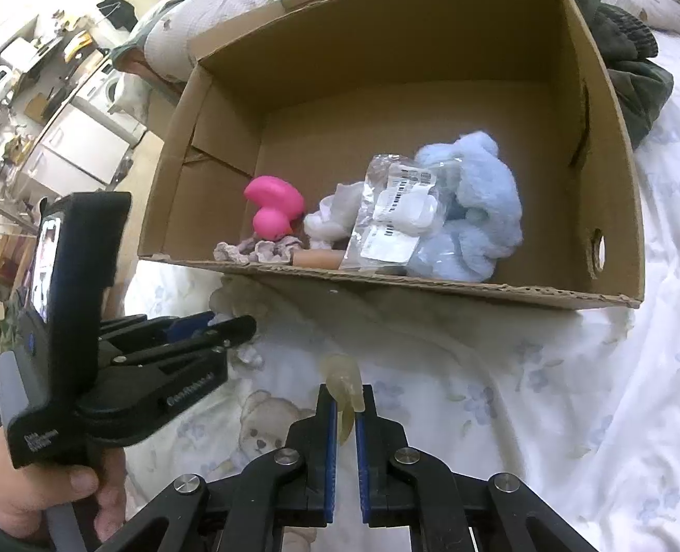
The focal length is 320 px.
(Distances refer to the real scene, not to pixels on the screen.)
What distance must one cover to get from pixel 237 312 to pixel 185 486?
20.3 cm

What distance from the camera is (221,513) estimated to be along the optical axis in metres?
0.06

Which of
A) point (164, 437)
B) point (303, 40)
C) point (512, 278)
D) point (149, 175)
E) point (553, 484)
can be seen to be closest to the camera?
point (553, 484)

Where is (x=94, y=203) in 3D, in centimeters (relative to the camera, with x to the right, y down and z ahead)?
(-9.0, -3.0, 9.0)

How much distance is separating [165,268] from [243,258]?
0.530ft

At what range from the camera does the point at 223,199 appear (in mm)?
270

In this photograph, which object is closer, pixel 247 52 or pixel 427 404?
pixel 427 404

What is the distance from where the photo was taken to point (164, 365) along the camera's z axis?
5.06 inches

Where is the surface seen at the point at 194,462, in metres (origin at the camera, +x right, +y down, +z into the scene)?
(-0.123, 0.151, 0.212)

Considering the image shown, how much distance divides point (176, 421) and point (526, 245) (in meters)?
0.31

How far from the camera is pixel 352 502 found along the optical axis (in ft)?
0.52

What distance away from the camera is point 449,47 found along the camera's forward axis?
17.9 centimetres

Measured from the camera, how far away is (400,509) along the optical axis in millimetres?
57

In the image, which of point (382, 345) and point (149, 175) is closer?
point (382, 345)

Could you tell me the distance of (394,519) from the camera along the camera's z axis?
57 mm

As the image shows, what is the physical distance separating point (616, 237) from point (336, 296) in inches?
6.60

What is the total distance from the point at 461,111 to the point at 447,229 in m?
0.12

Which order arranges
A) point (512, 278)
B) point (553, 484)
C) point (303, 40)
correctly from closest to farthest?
point (553, 484), point (512, 278), point (303, 40)

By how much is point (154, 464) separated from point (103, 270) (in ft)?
0.80

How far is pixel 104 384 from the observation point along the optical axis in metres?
0.10

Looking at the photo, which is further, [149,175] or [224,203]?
[149,175]

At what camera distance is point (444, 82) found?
0.22 meters

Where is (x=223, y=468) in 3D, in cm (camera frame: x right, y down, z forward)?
(-9.1, 14.4, 20.0)
